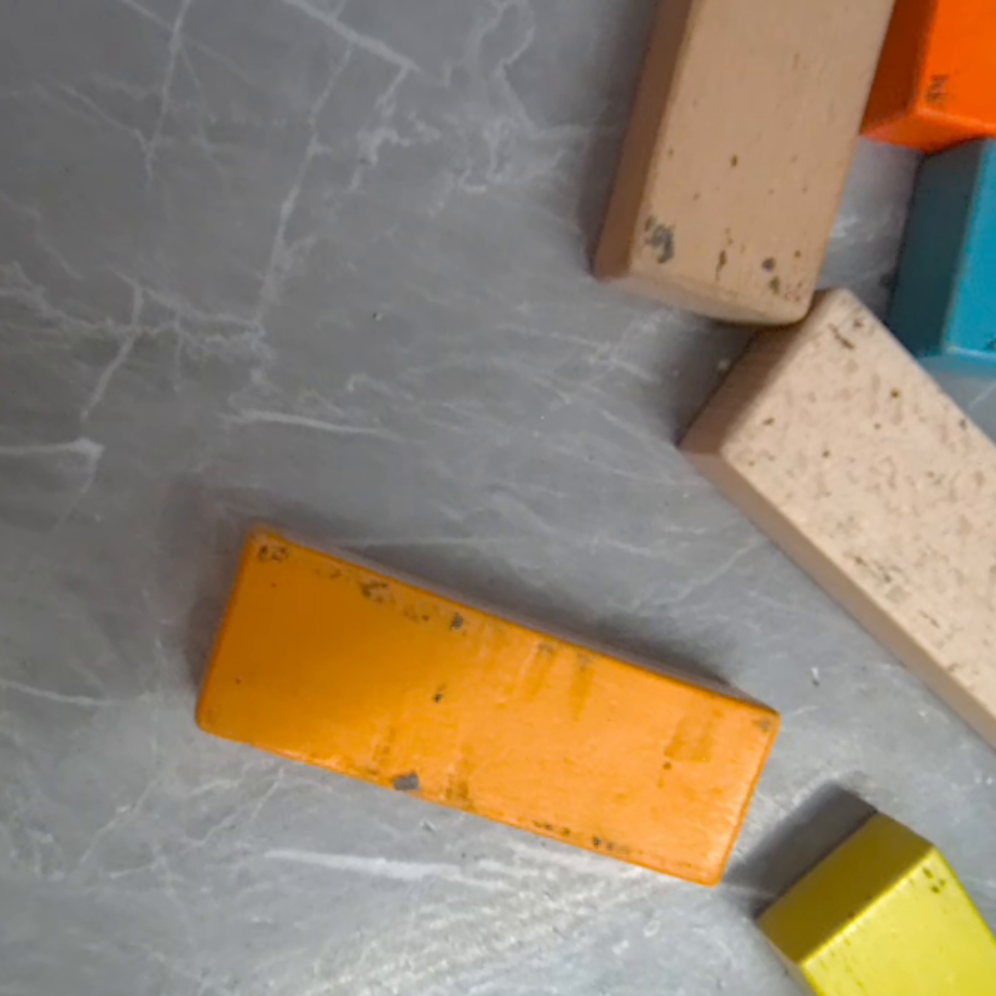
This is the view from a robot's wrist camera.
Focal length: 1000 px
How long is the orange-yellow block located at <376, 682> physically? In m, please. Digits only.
0.085
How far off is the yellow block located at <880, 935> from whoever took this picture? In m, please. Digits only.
0.163
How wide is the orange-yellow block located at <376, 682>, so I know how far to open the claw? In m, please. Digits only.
0.027
